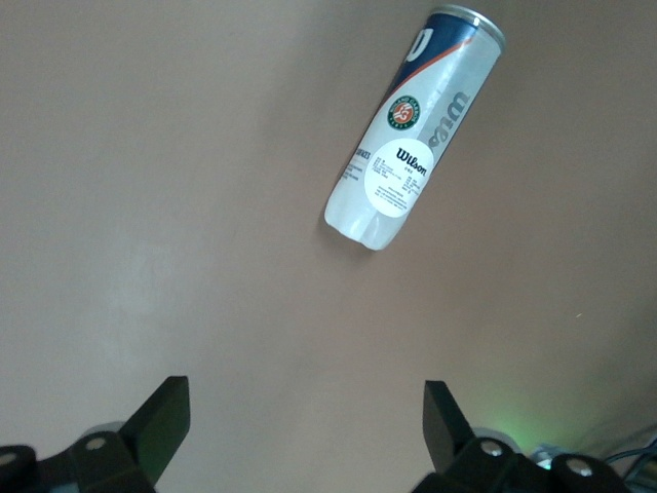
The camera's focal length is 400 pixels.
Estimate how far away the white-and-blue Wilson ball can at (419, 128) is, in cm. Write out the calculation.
Actual span ≈ 6.9 cm
Opposite edges: (380, 106), (448, 145)
Apparent span = sqrt((448 - 380)^2 + (145 - 106)^2) = 78 px
Distance from the camera = focal length * actual span / apparent span = 400 * 6.9 / 78 = 35.4 cm
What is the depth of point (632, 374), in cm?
58.3
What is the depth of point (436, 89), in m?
0.331
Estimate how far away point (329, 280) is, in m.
0.444
